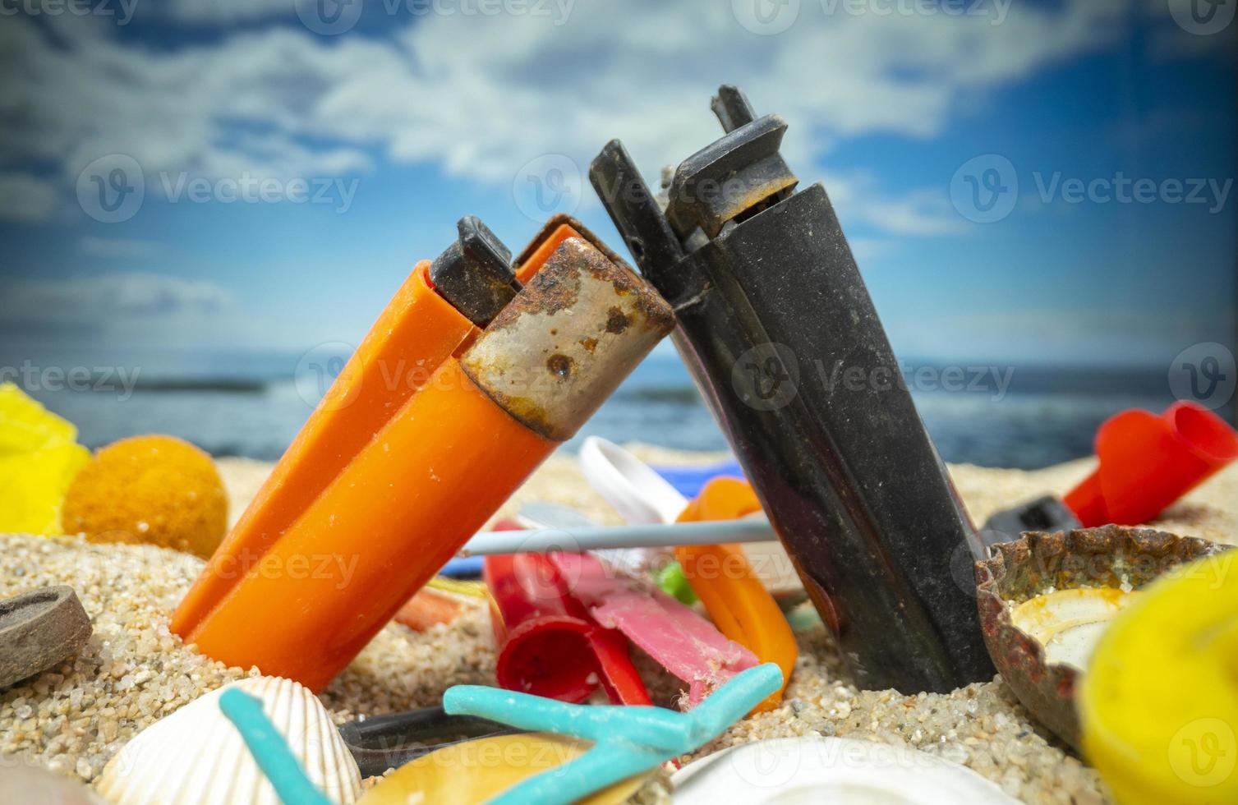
The z-distance from the camera to the white plastic stick at pixel column 619, row 536 is 13.5 cm.
The distance separating the black plastic lighter at pixel column 807, row 399 and the white plastic stick at pixel column 619, row 536 is roughly 4.1 cm.
The distance from the camera to the pink plastic fragment at pixel column 656, row 624 is 12.4 cm.
In this photo, of the orange plastic lighter at pixel column 421, row 445 and the seashell at pixel column 830, row 777, the one closer to the camera is the seashell.
The z-distance from the camera to the surface at column 239, row 637 is 11.0 cm.
The black plastic lighter at pixel column 807, row 399 lies at roughly 11.0 cm from the camera.
